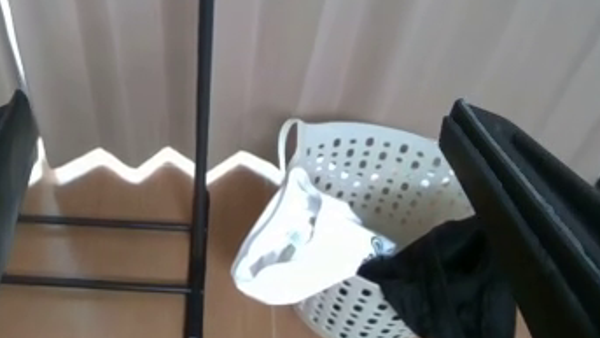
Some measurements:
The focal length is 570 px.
* **z offset the point at (592, 111) from the point at (175, 51):** 0.215 m.
* **measured depth of the point at (221, 0):** 1.067 m.
* **the point at (357, 76) range from camera:** 1.277 m.
